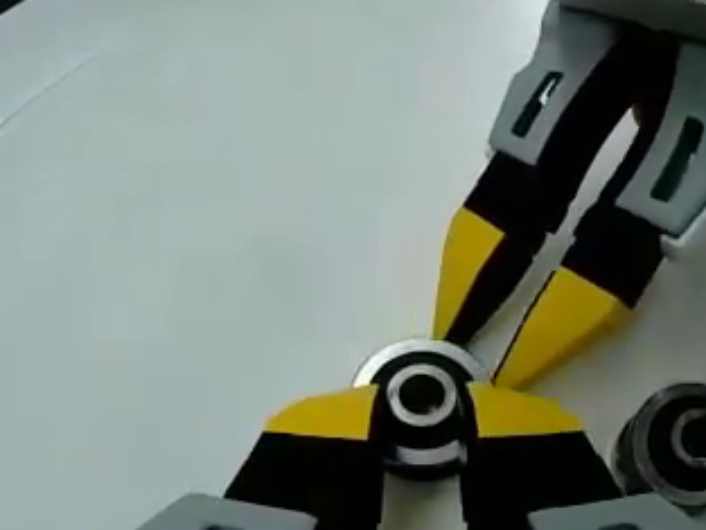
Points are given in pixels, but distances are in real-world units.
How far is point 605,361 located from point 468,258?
0.062 m

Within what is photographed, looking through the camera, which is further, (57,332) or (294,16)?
(294,16)

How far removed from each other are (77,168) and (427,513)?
0.271 meters

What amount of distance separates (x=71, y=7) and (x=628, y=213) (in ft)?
2.597

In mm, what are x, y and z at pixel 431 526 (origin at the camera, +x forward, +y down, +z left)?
(124, 78, -19)

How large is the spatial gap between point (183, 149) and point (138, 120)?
0.065 m

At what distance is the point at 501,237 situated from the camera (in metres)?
0.142

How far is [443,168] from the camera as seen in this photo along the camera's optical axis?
0.223 meters

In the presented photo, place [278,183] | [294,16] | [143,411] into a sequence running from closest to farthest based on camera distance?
1. [143,411]
2. [278,183]
3. [294,16]

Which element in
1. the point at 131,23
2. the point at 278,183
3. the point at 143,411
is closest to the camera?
the point at 143,411

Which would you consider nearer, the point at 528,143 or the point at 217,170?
the point at 528,143

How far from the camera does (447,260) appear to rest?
0.155m

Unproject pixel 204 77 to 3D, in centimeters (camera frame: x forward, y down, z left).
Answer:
(32.2, -13.1, 11.4)

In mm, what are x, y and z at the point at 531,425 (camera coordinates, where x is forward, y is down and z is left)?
(91, 35, -35)

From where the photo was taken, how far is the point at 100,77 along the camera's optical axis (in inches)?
13.98

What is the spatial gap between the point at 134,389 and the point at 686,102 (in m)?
0.210

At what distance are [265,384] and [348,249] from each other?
0.067 m

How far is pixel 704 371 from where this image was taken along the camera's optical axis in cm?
13.5

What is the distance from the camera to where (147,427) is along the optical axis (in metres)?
0.154

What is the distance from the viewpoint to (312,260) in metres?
0.196

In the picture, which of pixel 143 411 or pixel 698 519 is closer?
pixel 698 519

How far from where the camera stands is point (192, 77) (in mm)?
324

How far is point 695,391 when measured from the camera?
0.114 meters
